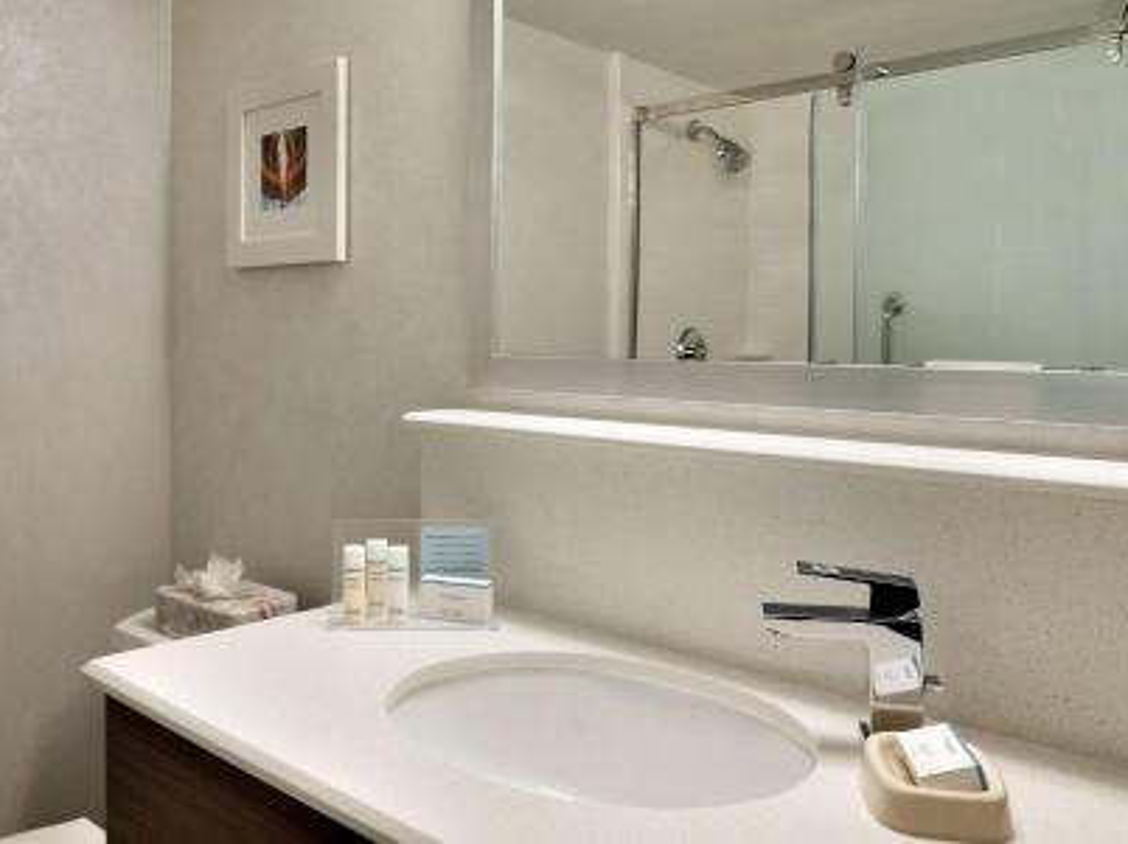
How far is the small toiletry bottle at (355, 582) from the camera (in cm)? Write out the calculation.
Endpoints: (353, 542), (353, 622)
Real span ≈ 10.5 cm
Apparent span = 622 − 542 = 80 px
Focal length ≈ 940 px
Depth = focal length × real span / apparent span = 940 × 10.5 / 80 = 123.4 cm
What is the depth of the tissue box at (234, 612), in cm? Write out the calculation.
Endpoints: (155, 613), (295, 594)
Real span ≈ 23.8 cm
Apparent span = √((295 − 155)² + (613 − 594)²) = 141 px
Depth = focal length × real span / apparent span = 940 × 23.8 / 141 = 158.7 cm
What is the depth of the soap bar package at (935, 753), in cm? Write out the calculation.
Endpoints: (898, 734), (984, 787)
Real span ≈ 8.0 cm
Apparent span = √((984 − 898)² + (787 − 734)²) = 101 px
Depth = focal length × real span / apparent span = 940 × 8.0 / 101 = 74.5 cm
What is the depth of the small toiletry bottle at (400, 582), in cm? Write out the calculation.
Endpoints: (398, 543), (398, 621)
Real span ≈ 10.4 cm
Apparent span = 621 − 543 = 78 px
Depth = focal length × real span / apparent span = 940 × 10.4 / 78 = 125.3 cm
